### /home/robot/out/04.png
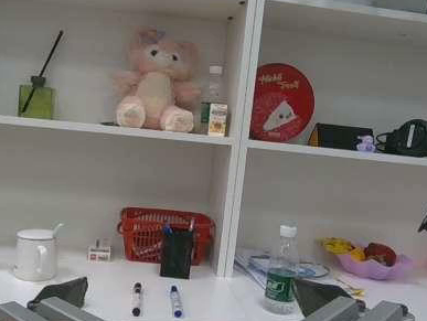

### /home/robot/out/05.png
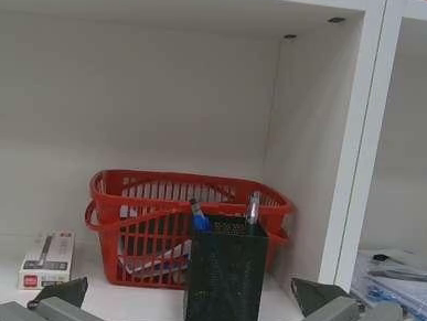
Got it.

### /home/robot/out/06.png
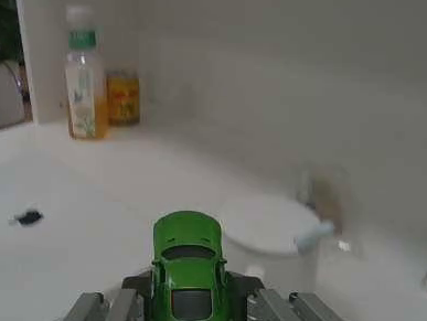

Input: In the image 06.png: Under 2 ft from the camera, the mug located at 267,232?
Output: Yes.
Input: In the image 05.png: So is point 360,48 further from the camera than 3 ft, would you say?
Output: No.
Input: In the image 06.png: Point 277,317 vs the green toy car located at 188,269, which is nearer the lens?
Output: Closer: point 277,317
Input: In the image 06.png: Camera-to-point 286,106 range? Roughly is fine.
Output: The camera is 2 ft from point 286,106.
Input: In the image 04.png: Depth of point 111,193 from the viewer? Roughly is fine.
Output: Estimated at 4 ft.
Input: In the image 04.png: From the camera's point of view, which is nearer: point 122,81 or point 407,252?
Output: It's point 122,81.
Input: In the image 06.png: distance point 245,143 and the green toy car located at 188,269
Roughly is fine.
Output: Straight line: 2 ft.
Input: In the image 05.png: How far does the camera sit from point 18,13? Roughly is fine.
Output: It's 2 ft away.
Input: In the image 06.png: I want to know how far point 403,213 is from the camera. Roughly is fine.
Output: Estimated at 2 ft.
